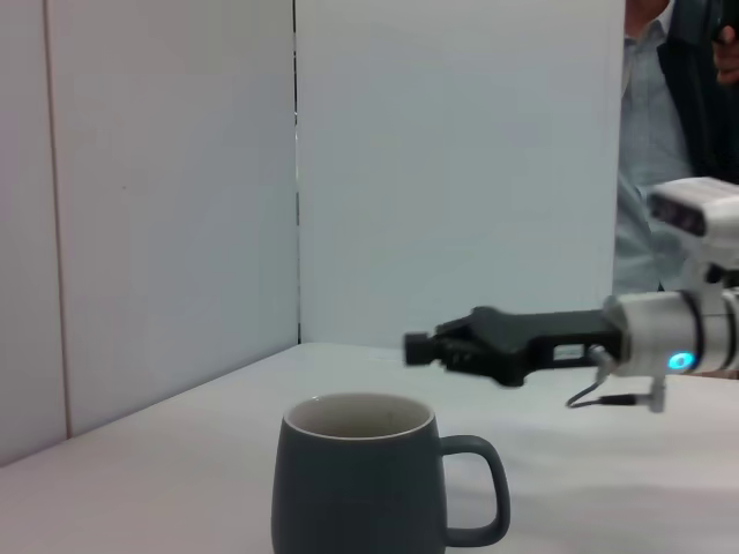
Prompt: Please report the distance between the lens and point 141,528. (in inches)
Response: 17.1

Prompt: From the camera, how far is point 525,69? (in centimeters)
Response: 82.9

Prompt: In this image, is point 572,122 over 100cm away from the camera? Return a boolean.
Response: false

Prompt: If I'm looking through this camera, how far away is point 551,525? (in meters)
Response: 0.430

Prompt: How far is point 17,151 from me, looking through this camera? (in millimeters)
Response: 538

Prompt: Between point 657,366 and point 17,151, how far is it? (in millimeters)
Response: 478

